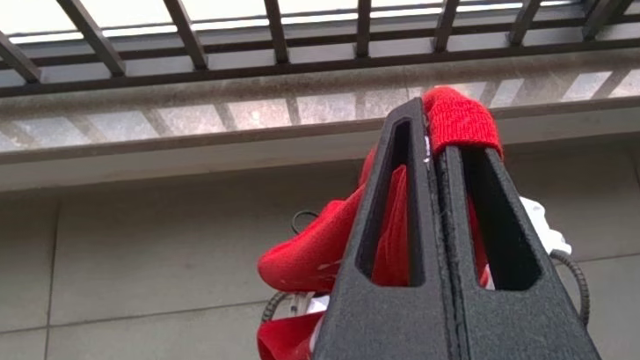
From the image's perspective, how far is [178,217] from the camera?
4.059 feet

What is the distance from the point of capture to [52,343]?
117.7 cm

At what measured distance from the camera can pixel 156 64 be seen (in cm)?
101.4

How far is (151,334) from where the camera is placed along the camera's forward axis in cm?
119.3

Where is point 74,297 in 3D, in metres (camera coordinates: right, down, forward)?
(-0.478, 0.227, 1.202)

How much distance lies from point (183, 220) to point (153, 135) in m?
0.254

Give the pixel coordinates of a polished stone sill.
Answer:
(607, 82)

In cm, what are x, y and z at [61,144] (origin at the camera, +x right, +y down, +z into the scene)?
(-44.6, -6.4, 104.8)

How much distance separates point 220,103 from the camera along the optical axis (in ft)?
3.401

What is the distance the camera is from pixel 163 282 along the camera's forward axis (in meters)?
1.214

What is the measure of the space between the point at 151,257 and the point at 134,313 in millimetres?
112

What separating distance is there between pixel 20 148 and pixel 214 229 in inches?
15.21

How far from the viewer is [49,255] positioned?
48.02 inches

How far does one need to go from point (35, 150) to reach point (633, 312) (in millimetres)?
1191

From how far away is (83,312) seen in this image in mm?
1197
